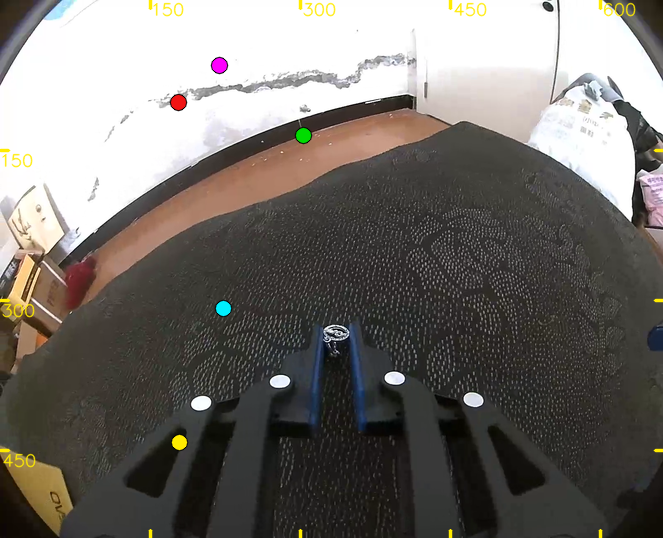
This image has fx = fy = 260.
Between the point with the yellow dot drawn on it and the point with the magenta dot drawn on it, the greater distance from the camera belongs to the point with the magenta dot drawn on it.
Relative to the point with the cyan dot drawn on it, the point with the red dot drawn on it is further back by 68cm.
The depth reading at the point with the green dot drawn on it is 127cm.
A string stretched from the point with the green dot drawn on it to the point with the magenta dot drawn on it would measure 62cm.
